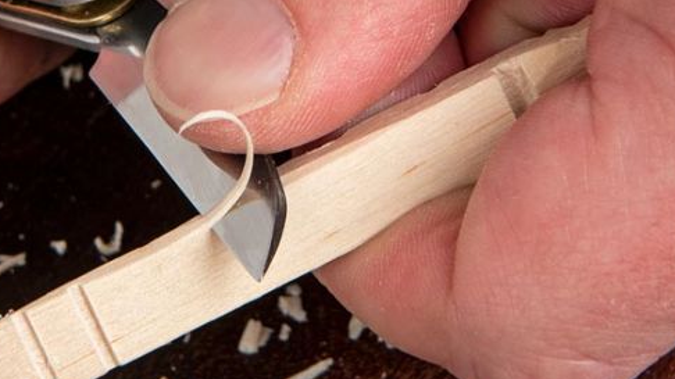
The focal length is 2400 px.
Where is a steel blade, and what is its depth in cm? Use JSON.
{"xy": [199, 164], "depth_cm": 26.4}
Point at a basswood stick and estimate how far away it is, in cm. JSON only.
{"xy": [307, 242], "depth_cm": 26.8}
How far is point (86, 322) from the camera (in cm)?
26.5
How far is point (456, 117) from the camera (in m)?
0.266
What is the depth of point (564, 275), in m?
0.253
